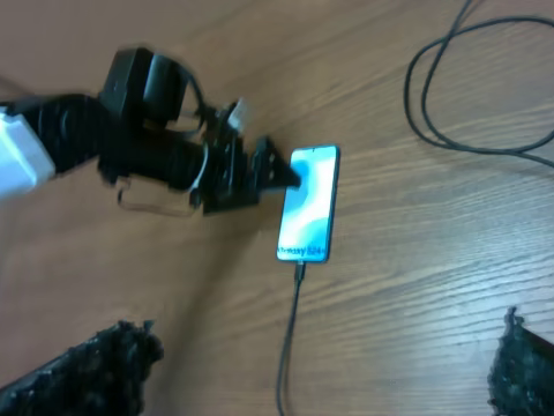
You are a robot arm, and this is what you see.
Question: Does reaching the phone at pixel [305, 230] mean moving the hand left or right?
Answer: left

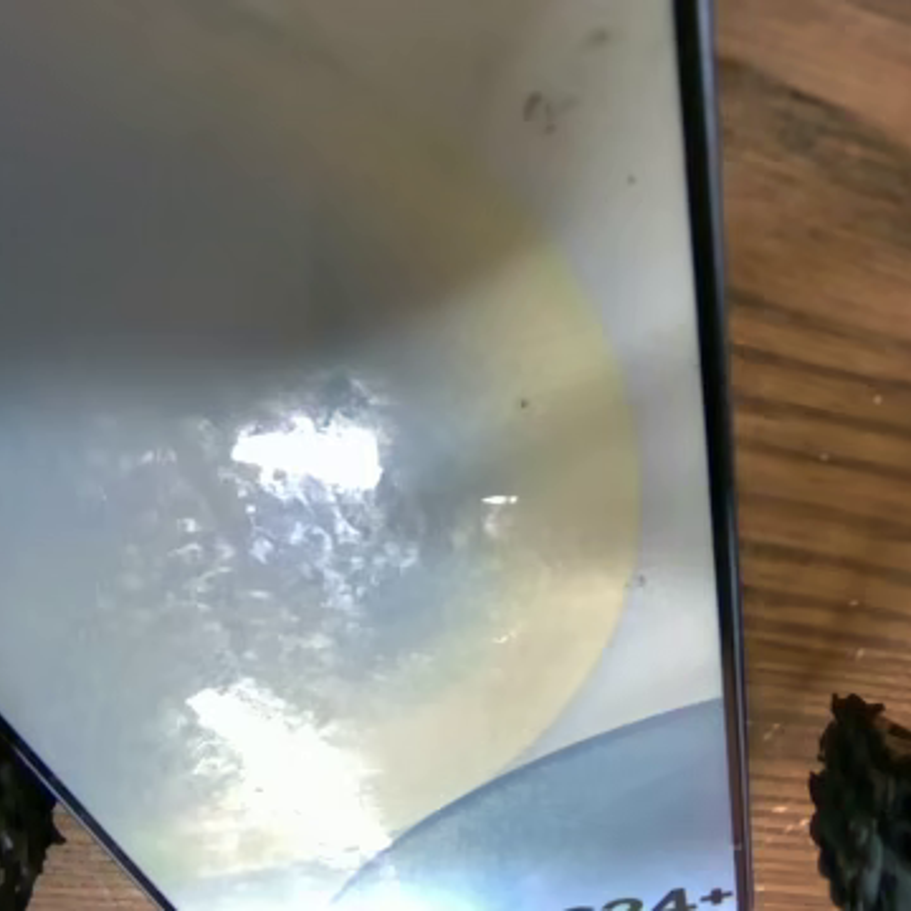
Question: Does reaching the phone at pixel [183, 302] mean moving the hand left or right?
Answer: left

